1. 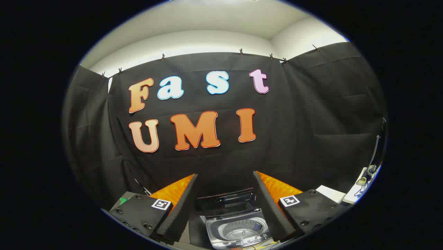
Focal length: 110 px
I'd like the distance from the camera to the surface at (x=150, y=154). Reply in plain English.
The surface at (x=150, y=154) has a depth from the camera of 0.862m.
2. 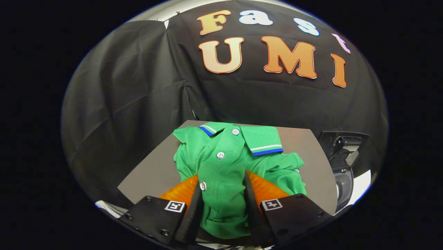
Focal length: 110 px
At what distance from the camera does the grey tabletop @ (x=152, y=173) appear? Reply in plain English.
The picture puts the grey tabletop @ (x=152, y=173) at a depth of 0.171m.
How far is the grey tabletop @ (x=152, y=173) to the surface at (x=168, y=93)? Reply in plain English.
The distance from the grey tabletop @ (x=152, y=173) to the surface at (x=168, y=93) is 0.766m.
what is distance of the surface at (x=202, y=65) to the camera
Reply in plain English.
The z-distance from the camera to the surface at (x=202, y=65) is 0.728m.
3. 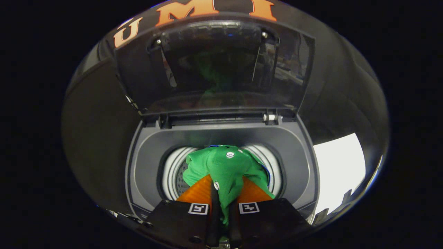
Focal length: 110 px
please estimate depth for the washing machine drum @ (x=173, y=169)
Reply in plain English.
The camera's distance to the washing machine drum @ (x=173, y=169) comes out to 0.236m.
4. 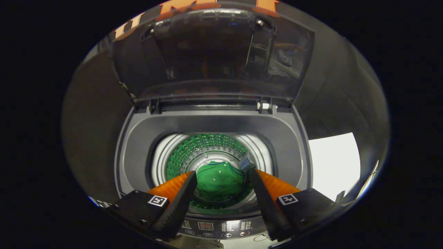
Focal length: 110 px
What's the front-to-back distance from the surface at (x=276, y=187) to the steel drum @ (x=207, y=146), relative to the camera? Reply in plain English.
The front-to-back separation from the surface at (x=276, y=187) back to the steel drum @ (x=207, y=146) is 0.160m.
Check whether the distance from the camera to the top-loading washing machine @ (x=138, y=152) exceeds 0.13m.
yep
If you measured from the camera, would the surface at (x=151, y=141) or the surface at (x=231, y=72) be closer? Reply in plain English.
When the surface at (x=151, y=141) and the surface at (x=231, y=72) are compared by distance to the camera, the closer is the surface at (x=231, y=72).
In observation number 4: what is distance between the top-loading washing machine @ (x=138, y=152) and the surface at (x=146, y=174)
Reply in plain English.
The distance separating the top-loading washing machine @ (x=138, y=152) and the surface at (x=146, y=174) is roughly 0.056m.
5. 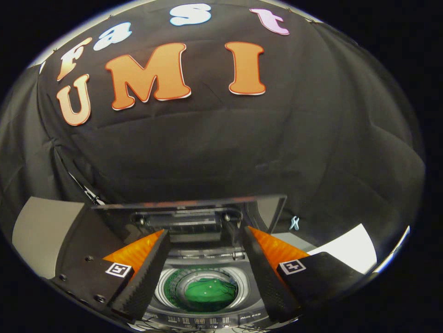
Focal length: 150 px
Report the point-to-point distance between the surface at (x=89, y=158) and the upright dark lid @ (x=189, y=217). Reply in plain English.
The actual distance between the surface at (x=89, y=158) and the upright dark lid @ (x=189, y=217) is close to 0.959m.
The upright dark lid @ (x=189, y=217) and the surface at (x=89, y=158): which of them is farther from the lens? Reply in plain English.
Comparing how far the upright dark lid @ (x=189, y=217) and the surface at (x=89, y=158) are from the camera, the farther is the surface at (x=89, y=158).
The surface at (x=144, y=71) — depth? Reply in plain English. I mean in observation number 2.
The picture puts the surface at (x=144, y=71) at a depth of 0.520m.
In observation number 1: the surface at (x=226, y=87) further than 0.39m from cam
yep
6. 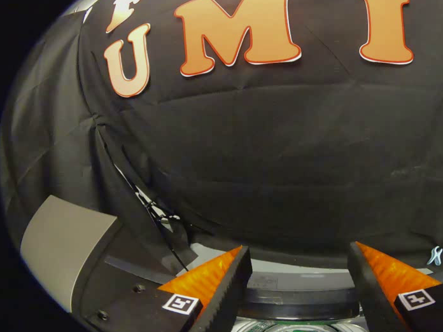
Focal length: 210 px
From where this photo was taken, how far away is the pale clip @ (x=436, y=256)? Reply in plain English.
The pale clip @ (x=436, y=256) appears at a camera distance of 0.526m.
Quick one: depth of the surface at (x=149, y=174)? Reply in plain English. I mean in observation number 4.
The depth of the surface at (x=149, y=174) is 0.195m.
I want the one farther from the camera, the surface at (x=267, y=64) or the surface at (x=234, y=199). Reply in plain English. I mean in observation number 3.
Depth comparison of the surface at (x=267, y=64) and the surface at (x=234, y=199): the farther is the surface at (x=267, y=64).
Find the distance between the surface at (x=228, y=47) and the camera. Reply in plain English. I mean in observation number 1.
The surface at (x=228, y=47) appears at a camera distance of 0.914m.
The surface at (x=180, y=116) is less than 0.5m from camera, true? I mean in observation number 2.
nope
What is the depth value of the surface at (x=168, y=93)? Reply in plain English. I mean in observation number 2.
The surface at (x=168, y=93) lies at roughly 0.752m from the camera.
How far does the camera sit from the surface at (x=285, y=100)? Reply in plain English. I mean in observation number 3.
The depth of the surface at (x=285, y=100) is 0.198m.
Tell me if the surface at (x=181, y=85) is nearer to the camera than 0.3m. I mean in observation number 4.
yep
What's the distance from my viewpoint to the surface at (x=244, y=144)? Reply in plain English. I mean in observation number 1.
The surface at (x=244, y=144) is at a depth of 0.960m.
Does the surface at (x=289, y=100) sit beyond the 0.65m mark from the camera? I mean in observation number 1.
yep
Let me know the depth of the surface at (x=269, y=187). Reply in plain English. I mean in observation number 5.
The camera's distance to the surface at (x=269, y=187) comes out to 0.866m.
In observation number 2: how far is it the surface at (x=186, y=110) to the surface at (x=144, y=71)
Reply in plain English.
A string stretched from the surface at (x=186, y=110) to the surface at (x=144, y=71) would measure 0.537m.
